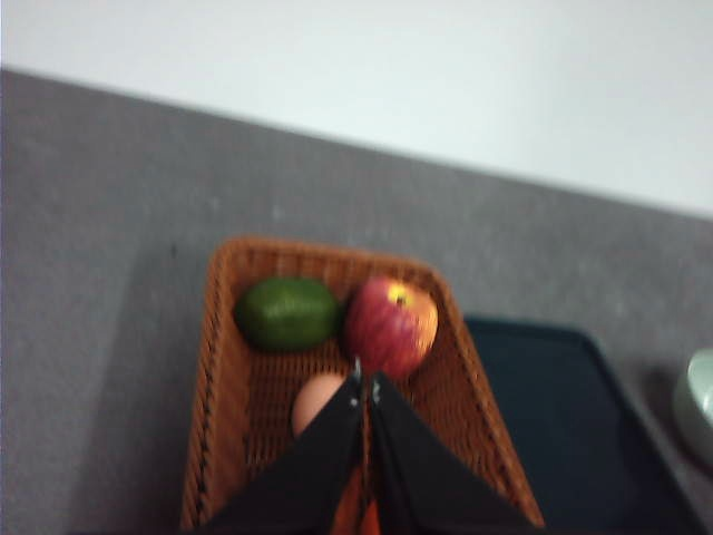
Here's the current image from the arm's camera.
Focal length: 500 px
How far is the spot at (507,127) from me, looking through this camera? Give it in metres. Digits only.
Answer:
0.757
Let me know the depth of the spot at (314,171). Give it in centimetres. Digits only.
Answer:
63.5
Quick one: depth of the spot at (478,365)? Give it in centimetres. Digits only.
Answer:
37.9
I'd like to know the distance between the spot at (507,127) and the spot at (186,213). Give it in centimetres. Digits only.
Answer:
48.9
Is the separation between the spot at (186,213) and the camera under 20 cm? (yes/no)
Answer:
no
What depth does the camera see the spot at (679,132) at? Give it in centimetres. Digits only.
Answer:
81.3
